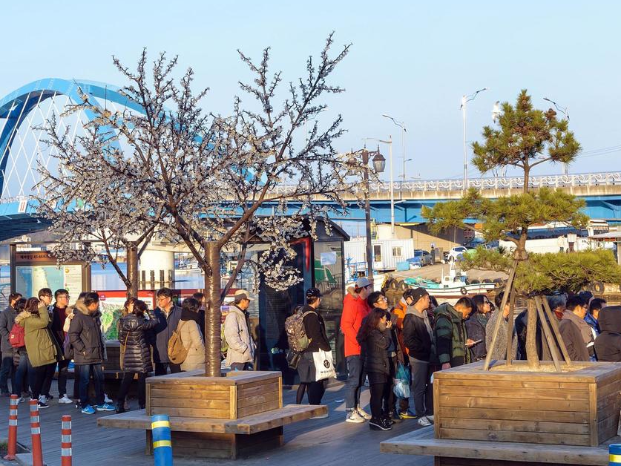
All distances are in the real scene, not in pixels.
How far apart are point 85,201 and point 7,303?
13.6ft

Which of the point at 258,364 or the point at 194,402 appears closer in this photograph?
the point at 194,402

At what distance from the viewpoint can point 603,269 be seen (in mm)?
37580

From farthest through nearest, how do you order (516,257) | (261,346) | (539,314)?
1. (516,257)
2. (261,346)
3. (539,314)

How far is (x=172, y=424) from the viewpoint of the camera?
38.5ft

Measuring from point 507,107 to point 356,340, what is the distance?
75.3ft

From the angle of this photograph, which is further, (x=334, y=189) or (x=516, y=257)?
(x=516, y=257)

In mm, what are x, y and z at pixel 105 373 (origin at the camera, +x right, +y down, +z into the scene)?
(-3309, 2275, 17080)

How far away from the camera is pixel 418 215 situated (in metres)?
79.9

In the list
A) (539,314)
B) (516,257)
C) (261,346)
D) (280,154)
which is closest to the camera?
(539,314)

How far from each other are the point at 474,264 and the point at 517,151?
4280 millimetres

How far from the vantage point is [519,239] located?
3302 centimetres

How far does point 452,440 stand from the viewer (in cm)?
1015

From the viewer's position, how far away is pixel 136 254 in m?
19.6

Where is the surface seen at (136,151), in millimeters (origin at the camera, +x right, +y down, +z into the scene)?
(-2241, -1059, 13651)

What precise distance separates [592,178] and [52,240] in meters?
53.6

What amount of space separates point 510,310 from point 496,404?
2.49 meters

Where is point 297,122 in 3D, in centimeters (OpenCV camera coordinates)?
(-16, -142, 1371)

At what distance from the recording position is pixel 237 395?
1192 cm

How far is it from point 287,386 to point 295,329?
14.6 feet

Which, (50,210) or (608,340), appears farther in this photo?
(50,210)

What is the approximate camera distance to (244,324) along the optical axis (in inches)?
569

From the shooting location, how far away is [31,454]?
12462mm
